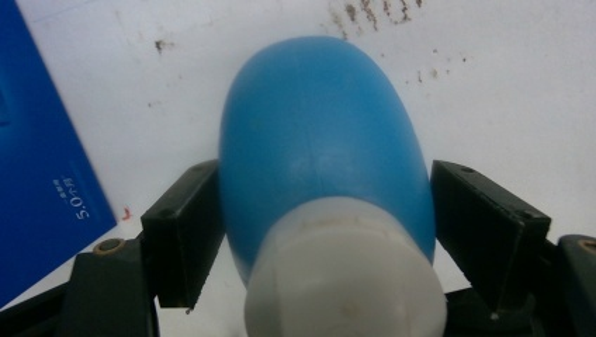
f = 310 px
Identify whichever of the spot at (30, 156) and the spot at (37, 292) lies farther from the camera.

the spot at (37, 292)

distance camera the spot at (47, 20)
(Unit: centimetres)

21.1 centimeters

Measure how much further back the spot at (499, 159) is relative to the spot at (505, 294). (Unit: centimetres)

15.9 centimeters

